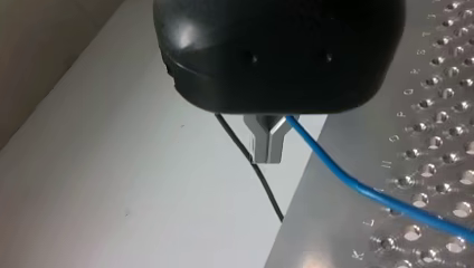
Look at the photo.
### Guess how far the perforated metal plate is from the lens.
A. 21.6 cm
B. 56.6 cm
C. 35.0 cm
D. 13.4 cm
A

